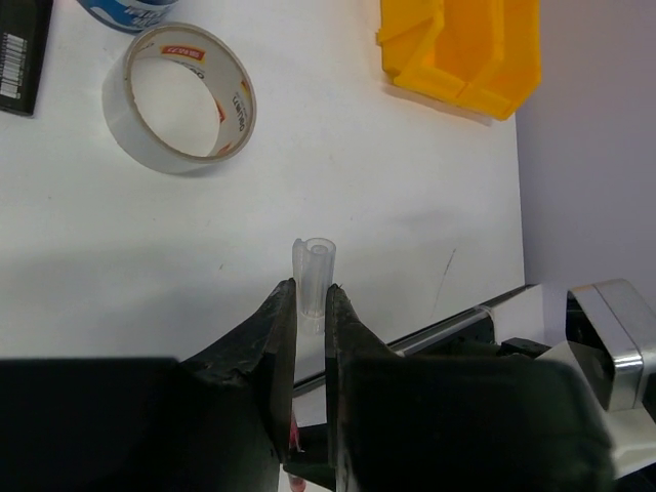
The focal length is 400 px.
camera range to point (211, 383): 4 cm.
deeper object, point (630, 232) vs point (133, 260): Point (630, 232).
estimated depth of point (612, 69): 58 cm.
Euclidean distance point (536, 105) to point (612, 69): 11 cm.
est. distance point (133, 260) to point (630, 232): 66 cm.
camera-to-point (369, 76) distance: 42 cm.
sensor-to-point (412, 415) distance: 3 cm.
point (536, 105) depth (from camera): 66 cm.
